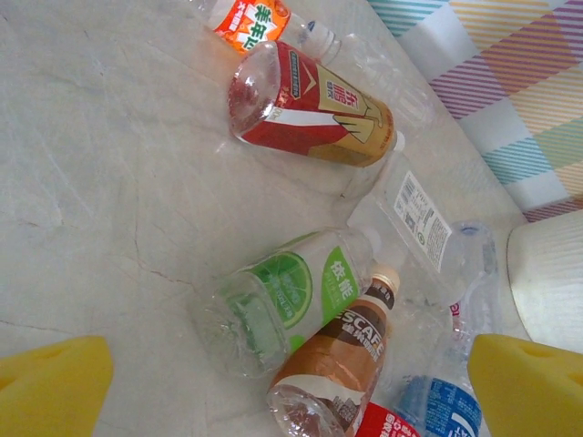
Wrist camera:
For the red-labelled bottle near (310, 105) and the brown-labelled bottle near (342, 355), the object closer to the fingertips of the gripper is the brown-labelled bottle.
Along the image's vertical axis, the green-labelled bottle near (291, 296) is displaced from the red-labelled bottle near (310, 105) in this direction: down.
